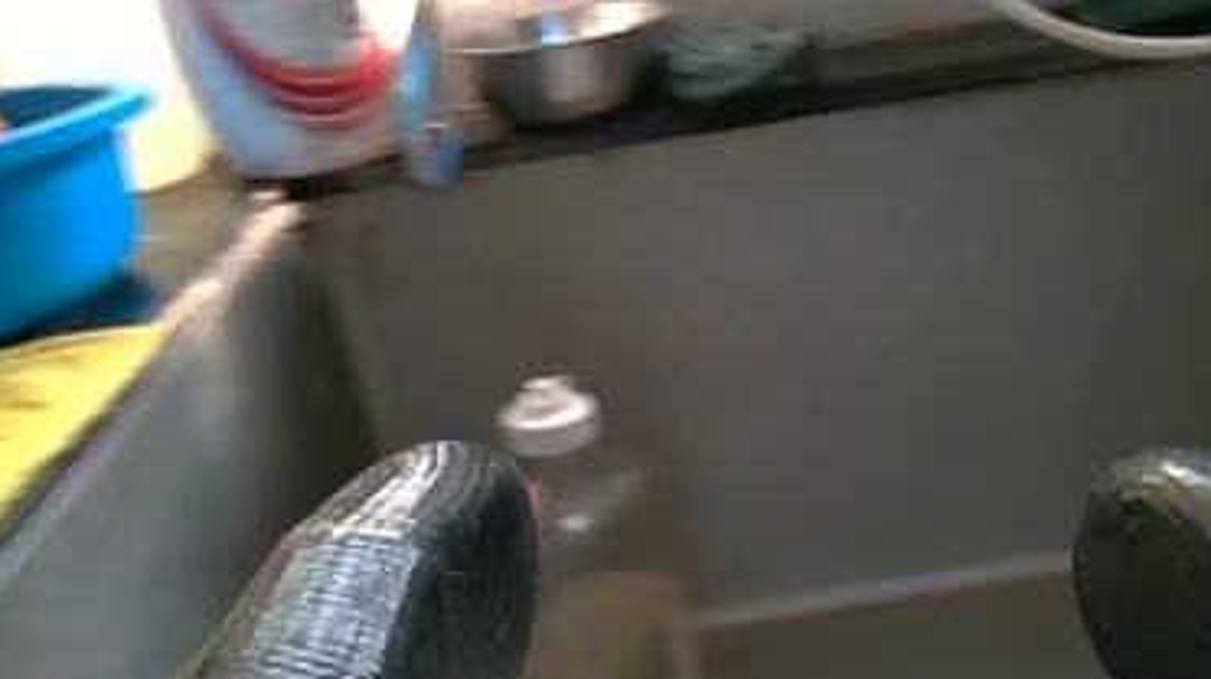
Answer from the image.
20 cm: is the steel bowl wider than that? Answer: No.
What's the camera's distance to the steel bowl, in centimetres? Answer: 48.3
